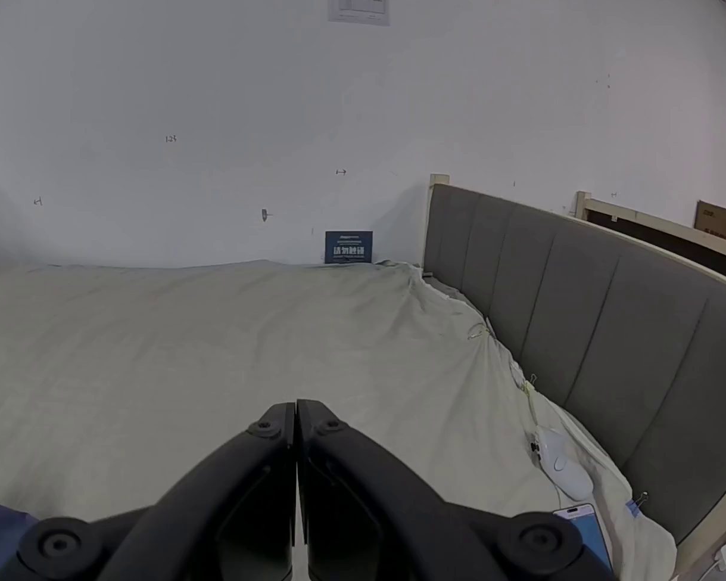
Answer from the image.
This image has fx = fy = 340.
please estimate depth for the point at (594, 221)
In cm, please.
137.6

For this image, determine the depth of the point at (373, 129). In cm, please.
111.7

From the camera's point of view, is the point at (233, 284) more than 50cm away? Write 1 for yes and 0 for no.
1

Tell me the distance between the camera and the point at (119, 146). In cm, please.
92.2

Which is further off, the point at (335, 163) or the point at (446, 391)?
point at (335, 163)

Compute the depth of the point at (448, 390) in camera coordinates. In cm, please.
57.4

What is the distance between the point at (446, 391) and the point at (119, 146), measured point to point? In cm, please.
127.7

